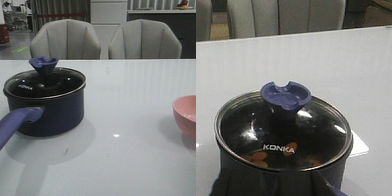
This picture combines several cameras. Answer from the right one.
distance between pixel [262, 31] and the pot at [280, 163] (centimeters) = 114
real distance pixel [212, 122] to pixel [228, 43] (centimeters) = 39
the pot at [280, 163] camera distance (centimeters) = 40
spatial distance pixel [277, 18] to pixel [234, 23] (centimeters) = 24
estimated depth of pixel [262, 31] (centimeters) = 148
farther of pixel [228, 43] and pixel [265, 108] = pixel [228, 43]
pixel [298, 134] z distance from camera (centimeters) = 43
